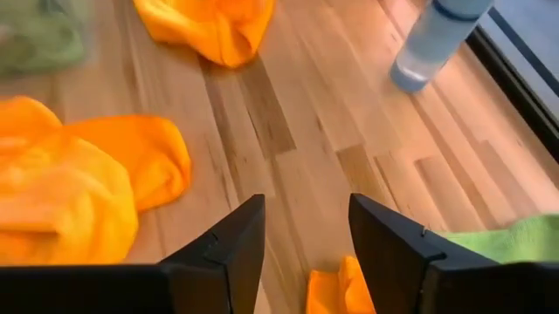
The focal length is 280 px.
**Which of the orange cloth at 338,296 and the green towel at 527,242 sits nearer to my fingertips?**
The orange cloth.

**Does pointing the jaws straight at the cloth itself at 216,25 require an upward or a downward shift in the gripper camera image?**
Up.

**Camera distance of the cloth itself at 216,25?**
401 mm.

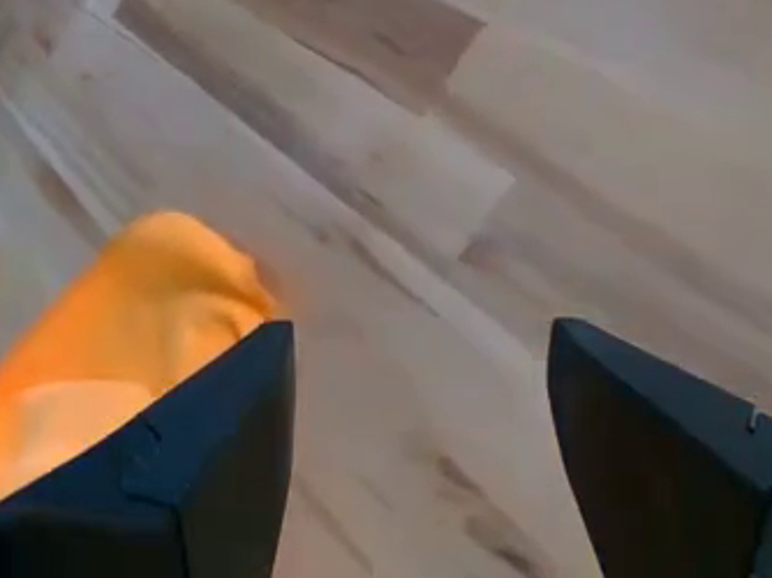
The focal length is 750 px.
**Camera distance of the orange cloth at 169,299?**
327 mm.

